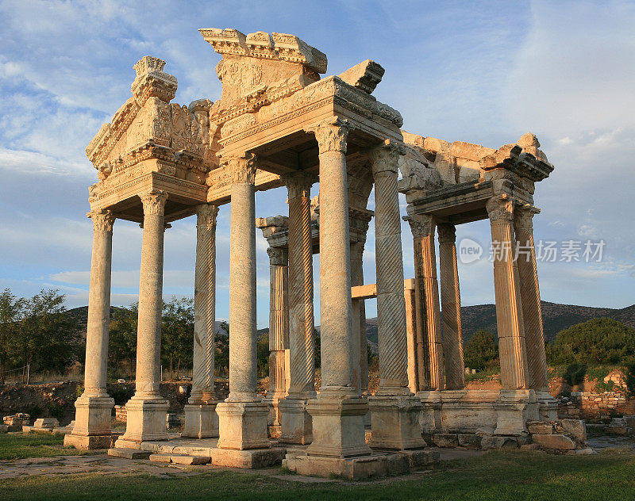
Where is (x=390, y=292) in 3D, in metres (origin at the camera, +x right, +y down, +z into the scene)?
(1.72, 0.98, 13.38)

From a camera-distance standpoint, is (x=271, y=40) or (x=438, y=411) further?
(x=438, y=411)

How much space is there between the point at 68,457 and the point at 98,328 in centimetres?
445

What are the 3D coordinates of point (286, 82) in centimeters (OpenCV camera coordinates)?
(-76, -410, 1385)

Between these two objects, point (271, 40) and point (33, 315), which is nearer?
point (271, 40)

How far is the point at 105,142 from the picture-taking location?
20156 millimetres

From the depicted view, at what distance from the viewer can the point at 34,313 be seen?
42.0m

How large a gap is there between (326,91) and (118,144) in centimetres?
1003

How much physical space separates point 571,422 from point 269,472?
32.0 ft

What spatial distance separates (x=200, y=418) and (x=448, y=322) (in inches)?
386

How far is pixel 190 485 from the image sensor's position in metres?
10.2

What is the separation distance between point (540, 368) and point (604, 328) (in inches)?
1485

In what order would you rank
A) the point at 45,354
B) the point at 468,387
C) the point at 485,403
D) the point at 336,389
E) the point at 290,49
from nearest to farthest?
1. the point at 336,389
2. the point at 290,49
3. the point at 485,403
4. the point at 468,387
5. the point at 45,354

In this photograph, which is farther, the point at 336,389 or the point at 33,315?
the point at 33,315

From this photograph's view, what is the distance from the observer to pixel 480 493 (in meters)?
9.08

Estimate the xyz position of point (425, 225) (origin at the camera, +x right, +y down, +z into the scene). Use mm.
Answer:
(4149, -957, 21828)

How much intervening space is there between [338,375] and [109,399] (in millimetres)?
10055

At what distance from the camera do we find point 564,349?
51344 millimetres

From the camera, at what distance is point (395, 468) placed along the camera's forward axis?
11578 millimetres

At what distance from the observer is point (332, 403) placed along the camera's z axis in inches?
450

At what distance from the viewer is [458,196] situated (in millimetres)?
20875

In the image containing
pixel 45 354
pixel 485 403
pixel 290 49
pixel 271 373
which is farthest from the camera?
pixel 45 354

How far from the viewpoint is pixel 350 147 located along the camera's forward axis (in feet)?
48.8
